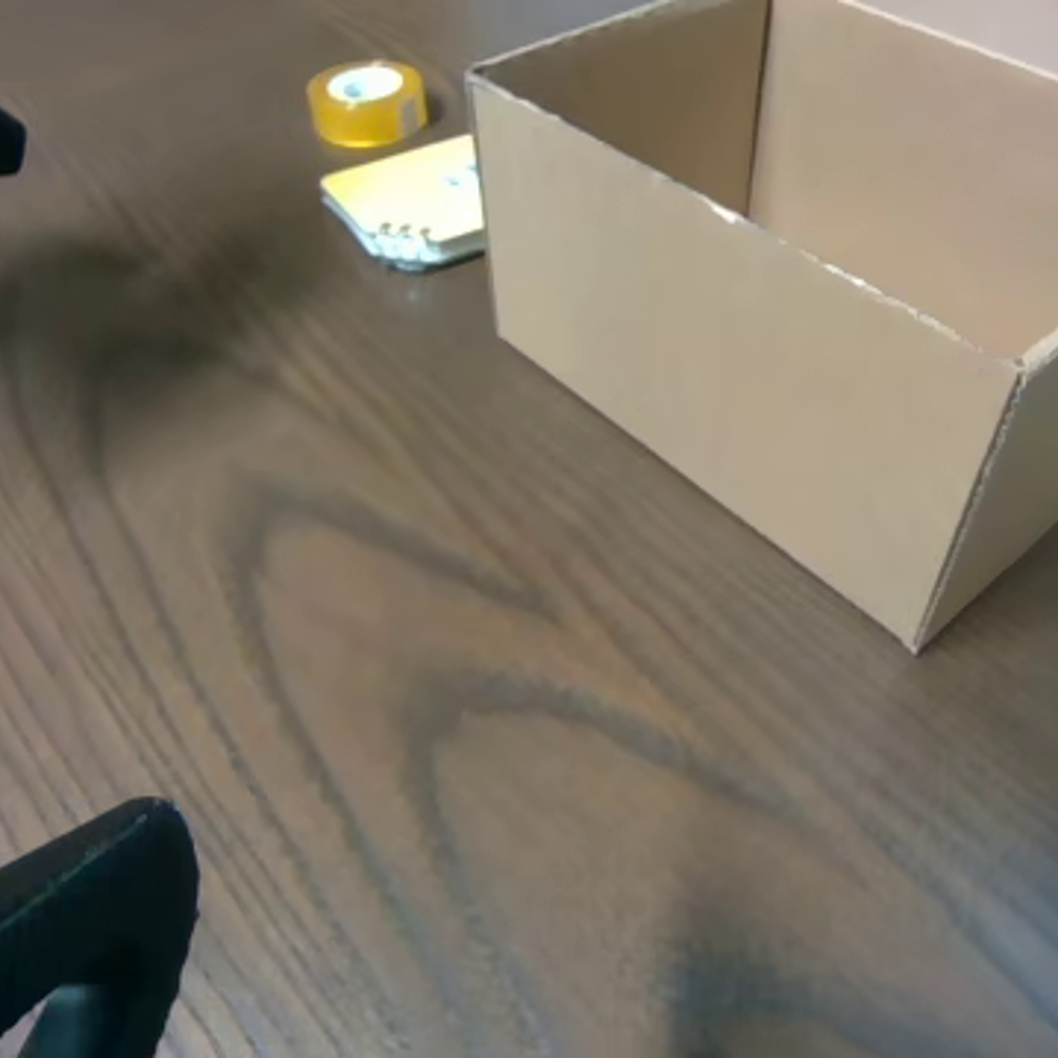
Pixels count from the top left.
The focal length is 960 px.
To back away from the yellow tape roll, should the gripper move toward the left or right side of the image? Right.
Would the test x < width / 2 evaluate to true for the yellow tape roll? Yes.
